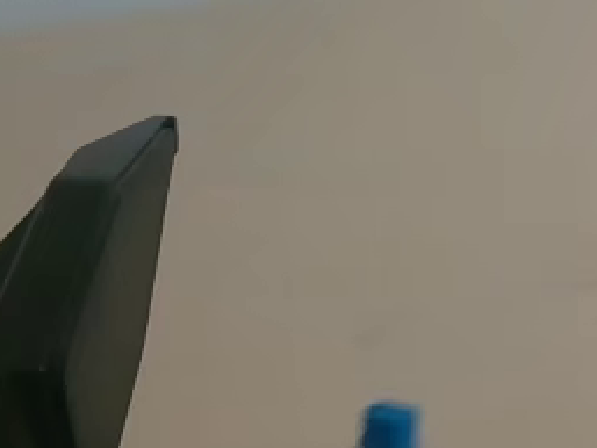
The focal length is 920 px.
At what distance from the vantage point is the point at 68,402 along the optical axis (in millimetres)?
86

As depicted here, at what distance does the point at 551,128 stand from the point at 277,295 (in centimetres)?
22.1

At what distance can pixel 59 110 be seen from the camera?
0.711 m

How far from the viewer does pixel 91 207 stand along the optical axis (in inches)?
3.98

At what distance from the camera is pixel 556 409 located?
1.167 feet

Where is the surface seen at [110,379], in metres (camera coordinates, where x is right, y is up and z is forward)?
(-0.020, -0.016, 0.102)

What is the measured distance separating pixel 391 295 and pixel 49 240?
0.347 m

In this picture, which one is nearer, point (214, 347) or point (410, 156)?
point (214, 347)

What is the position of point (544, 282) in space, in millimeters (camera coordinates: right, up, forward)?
(115, -26, 426)

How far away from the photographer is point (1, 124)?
0.697 meters

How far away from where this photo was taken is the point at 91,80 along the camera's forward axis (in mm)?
763

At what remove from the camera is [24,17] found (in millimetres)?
951

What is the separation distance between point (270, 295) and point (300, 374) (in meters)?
0.063

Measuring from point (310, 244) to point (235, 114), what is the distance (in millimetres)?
197

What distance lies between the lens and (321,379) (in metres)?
0.391

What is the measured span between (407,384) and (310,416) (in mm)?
42

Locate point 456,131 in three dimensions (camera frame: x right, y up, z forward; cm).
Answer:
(10.1, 6.0, 57.5)

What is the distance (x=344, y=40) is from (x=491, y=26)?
0.123m

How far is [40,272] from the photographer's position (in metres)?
0.093
